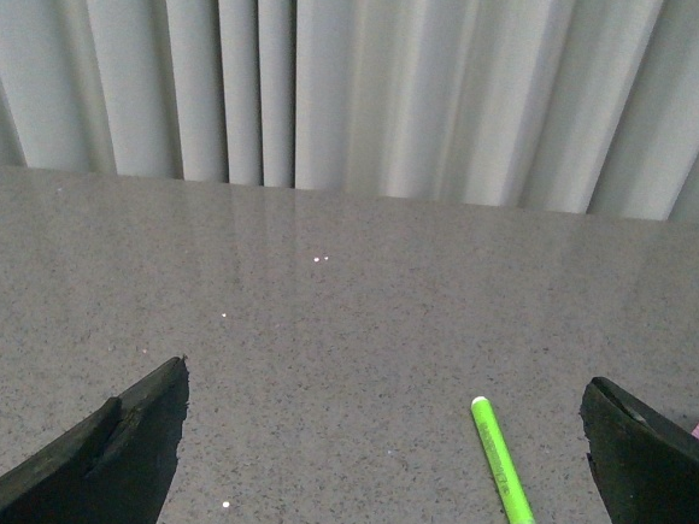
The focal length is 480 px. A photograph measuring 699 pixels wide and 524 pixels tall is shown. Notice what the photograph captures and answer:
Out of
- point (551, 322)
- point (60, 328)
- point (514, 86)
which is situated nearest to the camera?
point (60, 328)

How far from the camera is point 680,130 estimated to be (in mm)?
644

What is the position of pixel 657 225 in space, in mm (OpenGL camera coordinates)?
(428, 50, -674)

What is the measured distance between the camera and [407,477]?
32.0cm

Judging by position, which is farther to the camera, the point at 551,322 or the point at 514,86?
the point at 514,86

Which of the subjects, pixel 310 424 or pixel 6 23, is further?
pixel 6 23

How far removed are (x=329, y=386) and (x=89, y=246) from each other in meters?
0.35

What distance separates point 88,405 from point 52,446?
1.103ft

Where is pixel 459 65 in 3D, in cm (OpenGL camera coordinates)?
(14.5, 25.8, -64.0)

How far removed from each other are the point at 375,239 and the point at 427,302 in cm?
13.7

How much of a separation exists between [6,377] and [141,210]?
307mm

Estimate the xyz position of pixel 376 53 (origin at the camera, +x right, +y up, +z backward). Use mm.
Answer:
(35, 268, -625)

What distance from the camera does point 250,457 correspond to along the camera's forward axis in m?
0.33

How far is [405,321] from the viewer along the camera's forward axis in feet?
1.52

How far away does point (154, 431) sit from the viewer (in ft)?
0.27

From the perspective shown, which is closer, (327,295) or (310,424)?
(310,424)

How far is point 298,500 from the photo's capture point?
30.1 centimetres

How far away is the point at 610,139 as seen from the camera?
66.1 cm

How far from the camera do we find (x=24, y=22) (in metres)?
0.63

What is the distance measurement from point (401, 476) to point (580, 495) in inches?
4.67

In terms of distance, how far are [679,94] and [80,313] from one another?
0.75 metres

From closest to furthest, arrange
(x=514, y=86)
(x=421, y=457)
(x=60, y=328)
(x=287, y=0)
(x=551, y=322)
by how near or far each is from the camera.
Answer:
(x=421, y=457), (x=60, y=328), (x=551, y=322), (x=287, y=0), (x=514, y=86)

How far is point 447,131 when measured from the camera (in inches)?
26.97
